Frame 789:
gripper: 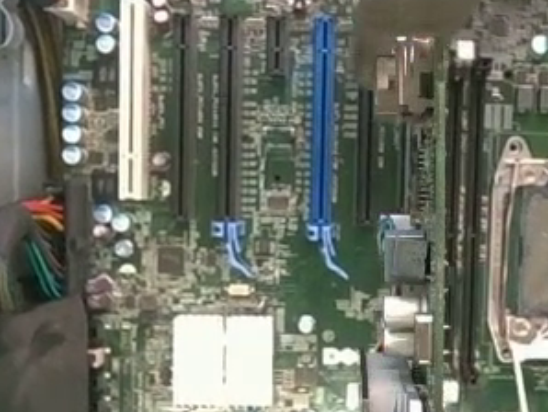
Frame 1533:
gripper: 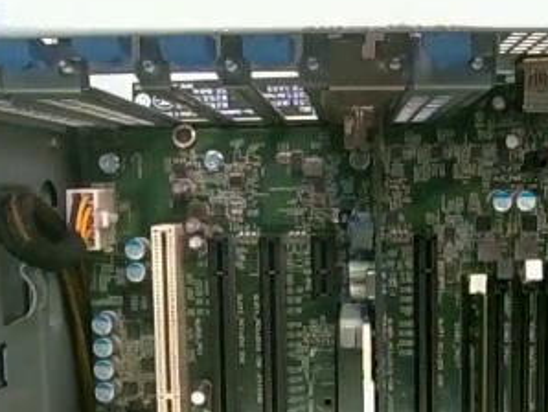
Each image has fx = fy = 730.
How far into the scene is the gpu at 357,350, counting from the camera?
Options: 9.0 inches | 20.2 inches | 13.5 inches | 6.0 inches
9.0 inches

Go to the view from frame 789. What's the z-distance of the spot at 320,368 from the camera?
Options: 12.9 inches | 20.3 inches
12.9 inches

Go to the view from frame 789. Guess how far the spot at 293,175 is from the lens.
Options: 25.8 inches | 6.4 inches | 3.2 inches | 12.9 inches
12.9 inches

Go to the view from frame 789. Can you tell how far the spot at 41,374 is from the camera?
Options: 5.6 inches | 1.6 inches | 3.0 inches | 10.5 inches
10.5 inches

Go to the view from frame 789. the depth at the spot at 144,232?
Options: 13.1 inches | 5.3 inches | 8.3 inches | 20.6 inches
13.1 inches

